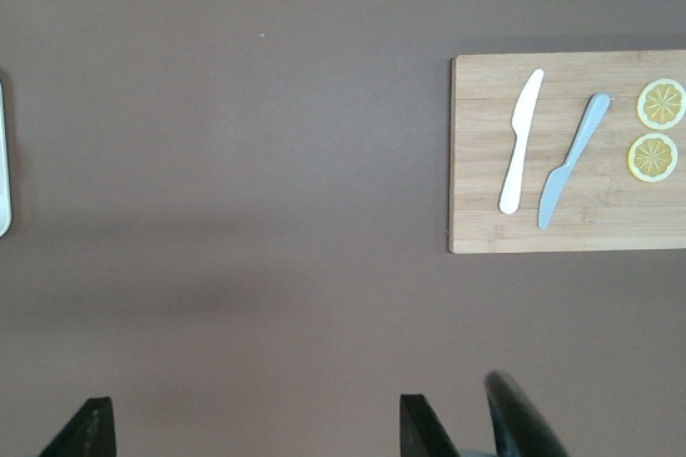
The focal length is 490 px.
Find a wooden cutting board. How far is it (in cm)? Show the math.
Location: (609, 210)
Opposite edges: (565, 52), (569, 250)
Size in pixels = √((569 - 565)² + (250 - 52)²) = 198 px
True size ≈ 23.9 cm
Distance = focal length · true size / size in pixels = 490 · 23.9 / 198 = 59.1 cm
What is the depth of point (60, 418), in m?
0.64
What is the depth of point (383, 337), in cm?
62.5
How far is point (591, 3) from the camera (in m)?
0.57
